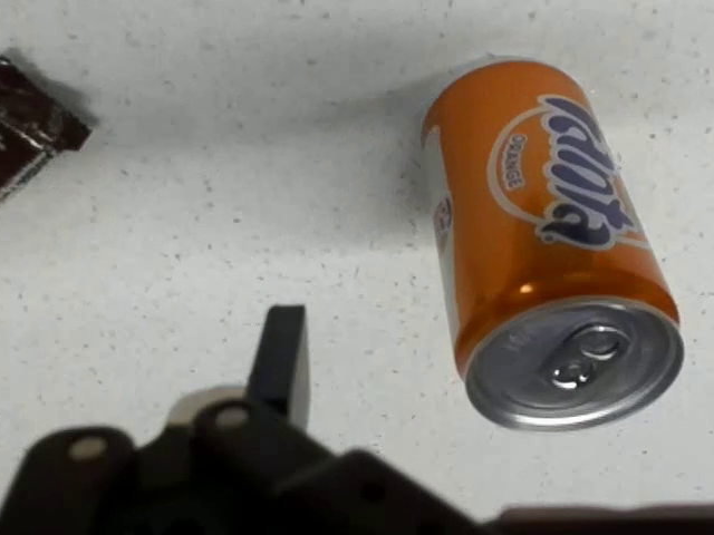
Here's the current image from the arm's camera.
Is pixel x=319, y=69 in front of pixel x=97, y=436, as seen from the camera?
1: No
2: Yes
1

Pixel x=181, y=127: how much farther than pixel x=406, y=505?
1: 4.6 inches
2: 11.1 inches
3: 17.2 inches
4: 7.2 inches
4

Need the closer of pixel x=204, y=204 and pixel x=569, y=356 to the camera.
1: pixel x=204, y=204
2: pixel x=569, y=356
2

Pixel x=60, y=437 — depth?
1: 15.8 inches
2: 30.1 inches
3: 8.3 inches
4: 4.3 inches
4

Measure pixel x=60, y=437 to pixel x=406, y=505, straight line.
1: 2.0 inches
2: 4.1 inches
1

